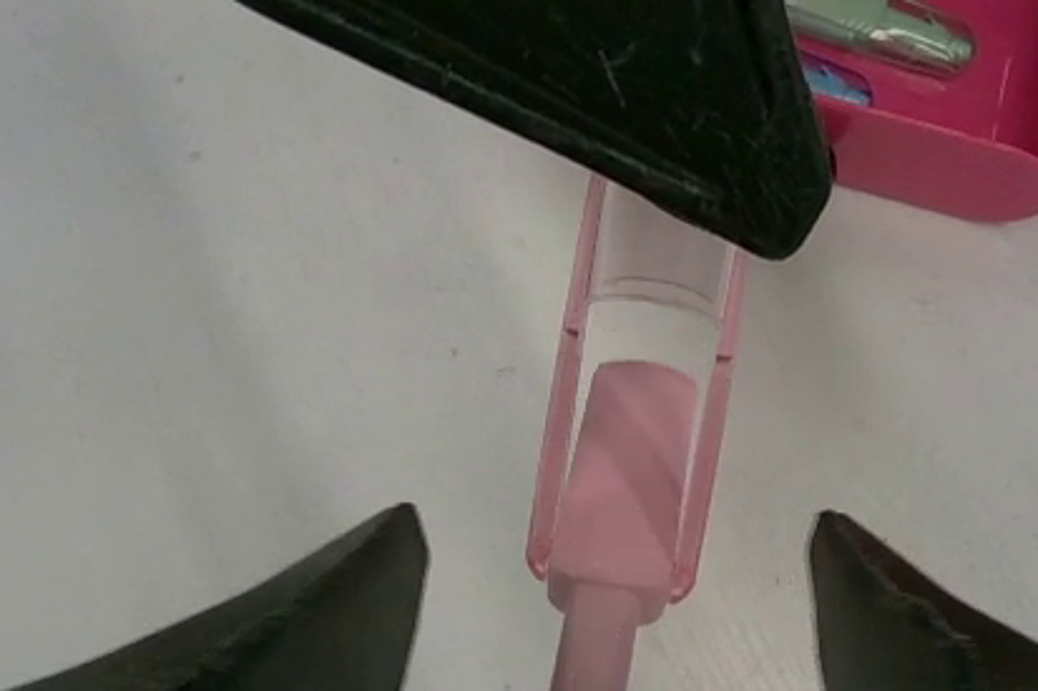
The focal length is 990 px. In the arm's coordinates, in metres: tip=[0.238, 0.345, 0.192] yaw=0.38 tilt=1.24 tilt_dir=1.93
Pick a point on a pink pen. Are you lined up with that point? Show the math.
Pink pen: at (619, 513)
Spot straight below the gripper: (614, 536)
Error right in the image ~ 0.000 m
Error up in the image ~ 0.001 m
Image right, in the arm's axes = (cos(yaw), sin(yaw)) = (cos(0.38), sin(0.38)) = (0.929, 0.371)
Image up, in the arm's axes = (-sin(yaw), cos(yaw)) = (-0.371, 0.929)
Move = error right * image right + error up * image up = 0.000 * (0.929, 0.371) + 0.001 * (-0.371, 0.929) = (0.000, 0.001) m
New position = tip + move = (0.238, 0.345) + (0.000, 0.001) = (0.238, 0.346) m
Length of the move = sqrt(0.000**2 + 0.001**2) = 0.001 m
Lined up (within 0.02 m)? 0.001 < 0.02, so yes
